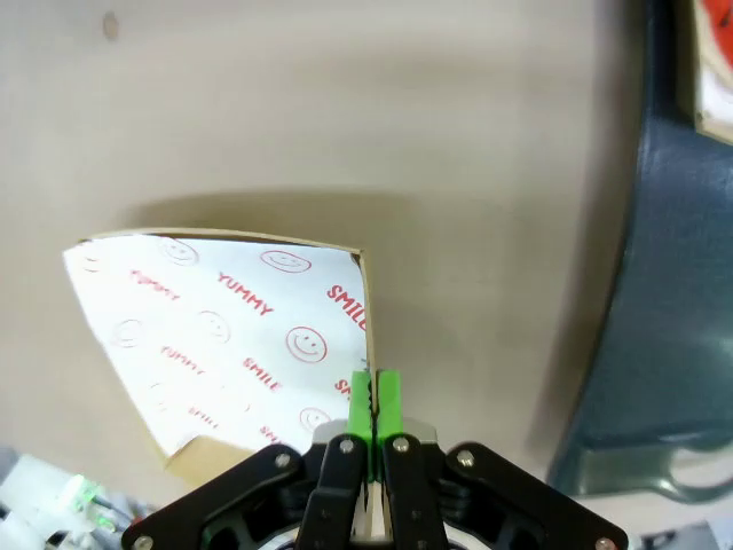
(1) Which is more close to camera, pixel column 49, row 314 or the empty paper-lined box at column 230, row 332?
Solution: the empty paper-lined box at column 230, row 332
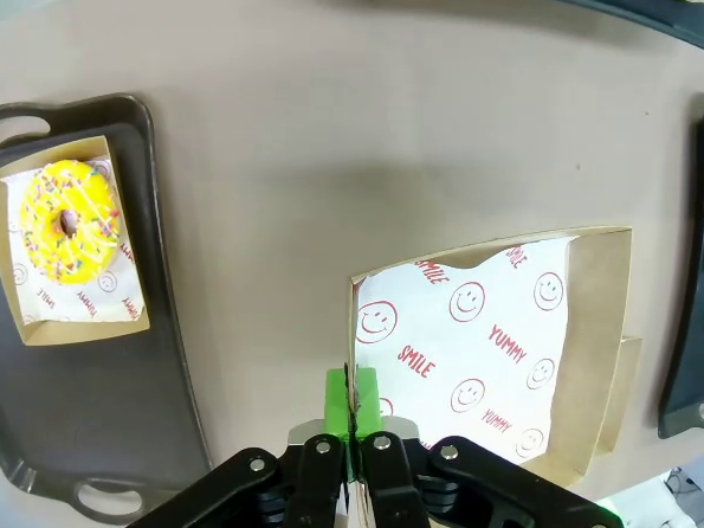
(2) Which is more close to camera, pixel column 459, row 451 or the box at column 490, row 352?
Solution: pixel column 459, row 451
